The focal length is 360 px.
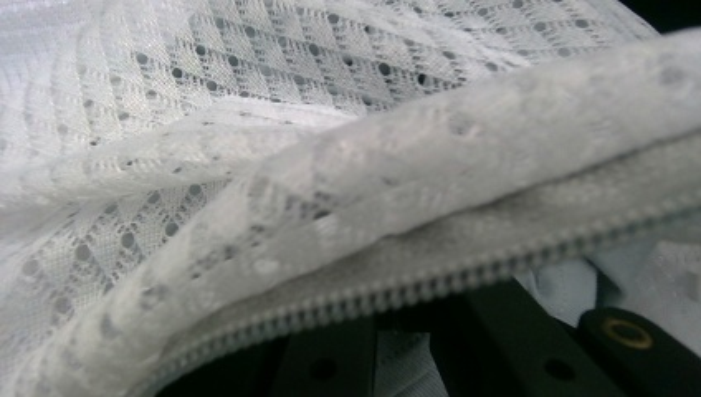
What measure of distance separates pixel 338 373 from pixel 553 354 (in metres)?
0.033

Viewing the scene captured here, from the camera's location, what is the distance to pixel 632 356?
5.9 centimetres

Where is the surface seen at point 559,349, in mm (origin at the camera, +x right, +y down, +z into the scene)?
(32, 23, 55)

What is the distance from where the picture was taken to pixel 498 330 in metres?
0.059

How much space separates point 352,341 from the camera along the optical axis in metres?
0.060

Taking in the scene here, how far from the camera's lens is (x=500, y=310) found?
6.2cm

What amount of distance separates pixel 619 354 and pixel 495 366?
22 millimetres

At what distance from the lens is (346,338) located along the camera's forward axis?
2.40 inches

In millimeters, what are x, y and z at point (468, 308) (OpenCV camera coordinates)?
(21, 19, 63)

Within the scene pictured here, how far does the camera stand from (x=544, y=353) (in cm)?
5.4

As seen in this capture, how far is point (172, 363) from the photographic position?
2.19 inches

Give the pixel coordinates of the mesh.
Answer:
(248, 124)

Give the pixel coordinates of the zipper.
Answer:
(430, 286)

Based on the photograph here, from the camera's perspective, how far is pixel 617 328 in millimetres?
65
